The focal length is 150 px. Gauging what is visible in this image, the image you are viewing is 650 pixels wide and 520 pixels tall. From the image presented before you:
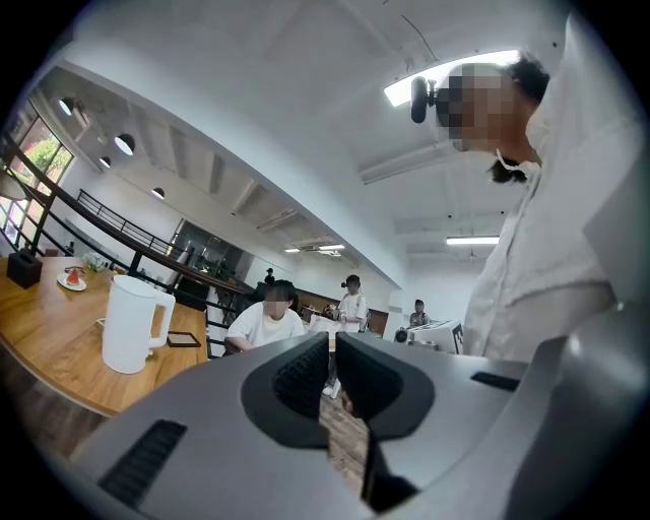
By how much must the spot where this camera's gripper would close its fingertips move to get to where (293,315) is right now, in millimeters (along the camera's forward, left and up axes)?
(1021, 275, -384)

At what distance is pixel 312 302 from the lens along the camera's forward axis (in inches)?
197.18

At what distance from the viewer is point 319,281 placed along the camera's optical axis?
5.237m

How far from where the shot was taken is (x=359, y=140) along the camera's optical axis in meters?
2.000

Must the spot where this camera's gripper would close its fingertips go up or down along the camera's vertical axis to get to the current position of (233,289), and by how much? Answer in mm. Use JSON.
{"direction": "down", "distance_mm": 244}

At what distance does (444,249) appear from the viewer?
3311 mm

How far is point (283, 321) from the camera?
1074 mm

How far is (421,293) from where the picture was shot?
351.0 centimetres

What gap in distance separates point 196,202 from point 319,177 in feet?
17.826

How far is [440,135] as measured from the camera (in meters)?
1.437

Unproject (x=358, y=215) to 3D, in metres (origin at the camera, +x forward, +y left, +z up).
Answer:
(2.582, -0.530, 0.751)

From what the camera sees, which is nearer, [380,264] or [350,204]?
[350,204]

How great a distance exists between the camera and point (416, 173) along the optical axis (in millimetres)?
2112

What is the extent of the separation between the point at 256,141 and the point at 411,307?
4.448 metres

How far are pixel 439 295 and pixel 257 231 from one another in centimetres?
656.6

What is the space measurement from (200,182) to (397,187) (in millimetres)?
6218

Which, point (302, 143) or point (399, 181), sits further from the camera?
point (399, 181)

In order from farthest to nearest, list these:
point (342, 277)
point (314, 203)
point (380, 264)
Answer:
point (342, 277), point (380, 264), point (314, 203)

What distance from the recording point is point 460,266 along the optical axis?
3119 millimetres

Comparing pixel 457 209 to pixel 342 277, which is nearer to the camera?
pixel 457 209

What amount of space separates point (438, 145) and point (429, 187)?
0.878 m

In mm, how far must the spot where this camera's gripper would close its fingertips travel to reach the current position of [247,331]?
1089

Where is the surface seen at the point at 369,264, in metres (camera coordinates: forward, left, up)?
(2.923, -0.811, -0.110)

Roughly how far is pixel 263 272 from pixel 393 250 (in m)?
4.498

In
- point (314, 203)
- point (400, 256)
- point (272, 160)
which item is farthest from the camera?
point (400, 256)

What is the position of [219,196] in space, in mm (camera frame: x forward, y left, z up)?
(4971, 4149, 2414)

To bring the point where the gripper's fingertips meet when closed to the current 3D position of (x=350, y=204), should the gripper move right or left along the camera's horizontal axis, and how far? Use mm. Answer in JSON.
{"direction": "right", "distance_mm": 382}
